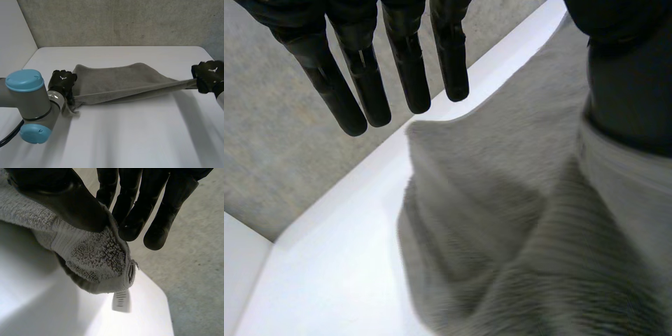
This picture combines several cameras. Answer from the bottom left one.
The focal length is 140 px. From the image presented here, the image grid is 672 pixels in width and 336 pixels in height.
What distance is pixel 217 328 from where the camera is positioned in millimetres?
650

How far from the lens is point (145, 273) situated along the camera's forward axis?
698 mm

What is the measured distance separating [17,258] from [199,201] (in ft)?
2.183

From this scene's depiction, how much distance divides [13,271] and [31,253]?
0.060m

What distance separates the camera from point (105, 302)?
1.079 feet

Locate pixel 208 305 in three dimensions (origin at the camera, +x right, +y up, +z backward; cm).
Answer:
(45.8, -25.9, -64.3)

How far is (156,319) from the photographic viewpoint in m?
0.438

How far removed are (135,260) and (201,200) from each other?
0.383 meters

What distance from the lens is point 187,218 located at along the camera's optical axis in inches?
23.44

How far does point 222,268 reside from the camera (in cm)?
59.5

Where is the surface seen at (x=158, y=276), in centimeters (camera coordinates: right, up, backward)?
(23.7, -12.9, -68.6)

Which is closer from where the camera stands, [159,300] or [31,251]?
[31,251]

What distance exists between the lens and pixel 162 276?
2.229 feet

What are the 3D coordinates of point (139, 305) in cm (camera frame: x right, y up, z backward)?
(8.8, -16.8, -42.7)

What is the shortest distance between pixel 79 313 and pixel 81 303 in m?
0.024

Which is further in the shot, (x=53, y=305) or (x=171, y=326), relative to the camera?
(x=171, y=326)

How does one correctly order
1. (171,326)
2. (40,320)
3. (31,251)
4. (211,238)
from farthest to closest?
(211,238), (171,326), (31,251), (40,320)

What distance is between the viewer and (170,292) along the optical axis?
26.92 inches

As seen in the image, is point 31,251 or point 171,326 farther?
point 171,326

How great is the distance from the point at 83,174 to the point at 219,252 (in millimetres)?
728

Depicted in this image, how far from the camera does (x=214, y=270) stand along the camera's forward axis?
1.986ft

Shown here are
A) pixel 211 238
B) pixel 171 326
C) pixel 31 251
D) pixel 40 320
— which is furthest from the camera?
pixel 211 238

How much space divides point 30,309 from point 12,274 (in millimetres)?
66
